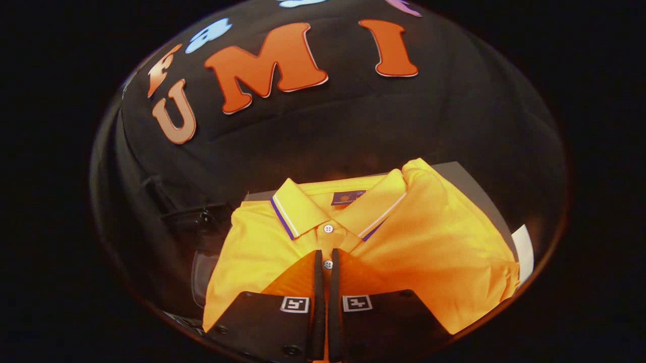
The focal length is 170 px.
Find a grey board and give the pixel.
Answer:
(469, 184)

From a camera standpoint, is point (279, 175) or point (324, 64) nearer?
point (324, 64)

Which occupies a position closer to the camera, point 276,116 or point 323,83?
point 323,83

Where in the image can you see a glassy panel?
(202,275)

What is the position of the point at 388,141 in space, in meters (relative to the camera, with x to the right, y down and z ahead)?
(0.216, -0.191, 0.547)

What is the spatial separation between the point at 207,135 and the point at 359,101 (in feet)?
1.86

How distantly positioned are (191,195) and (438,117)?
125.0 cm

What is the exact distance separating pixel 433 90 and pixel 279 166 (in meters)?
0.67

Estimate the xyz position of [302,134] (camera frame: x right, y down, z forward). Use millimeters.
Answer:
(-87, -206, 522)

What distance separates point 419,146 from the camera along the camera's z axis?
55.6cm

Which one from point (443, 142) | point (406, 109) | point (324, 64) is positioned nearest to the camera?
point (324, 64)

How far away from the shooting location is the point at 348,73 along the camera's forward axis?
37.5cm

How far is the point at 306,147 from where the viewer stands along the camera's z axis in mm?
557

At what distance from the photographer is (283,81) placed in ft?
1.27

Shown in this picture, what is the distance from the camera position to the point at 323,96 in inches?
16.97

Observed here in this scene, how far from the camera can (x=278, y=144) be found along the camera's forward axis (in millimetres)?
544

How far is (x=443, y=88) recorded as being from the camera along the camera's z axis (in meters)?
0.37

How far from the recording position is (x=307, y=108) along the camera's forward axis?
459 mm

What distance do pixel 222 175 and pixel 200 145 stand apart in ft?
0.60

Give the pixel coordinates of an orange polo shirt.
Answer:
[434, 247]
